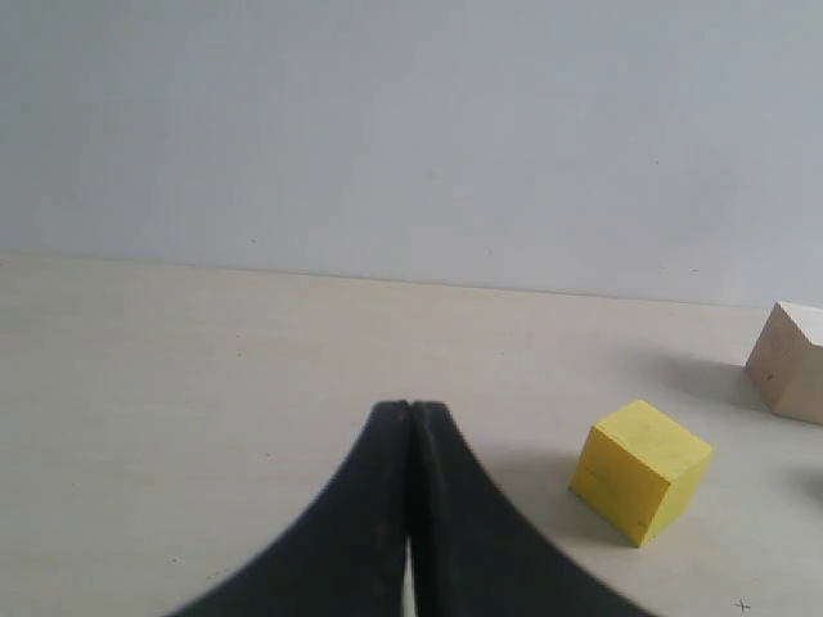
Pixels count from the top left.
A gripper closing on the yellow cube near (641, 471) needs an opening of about 8.8cm.
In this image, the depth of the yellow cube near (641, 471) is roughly 40.6cm.
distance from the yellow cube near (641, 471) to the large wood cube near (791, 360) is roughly 25.3cm
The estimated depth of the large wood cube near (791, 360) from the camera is 56.5cm.
